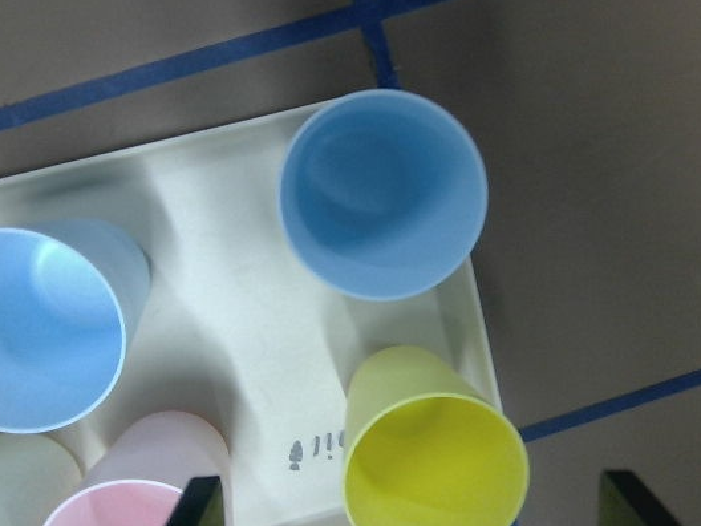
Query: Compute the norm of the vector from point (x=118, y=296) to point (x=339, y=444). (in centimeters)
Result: 16.0 cm
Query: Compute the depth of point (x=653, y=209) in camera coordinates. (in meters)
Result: 0.322 m
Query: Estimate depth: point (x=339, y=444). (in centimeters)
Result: 33.2 cm
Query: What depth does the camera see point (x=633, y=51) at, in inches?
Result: 11.9 in
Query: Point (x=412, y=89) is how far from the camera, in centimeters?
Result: 29.6 cm
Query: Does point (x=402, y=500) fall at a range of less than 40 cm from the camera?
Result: yep
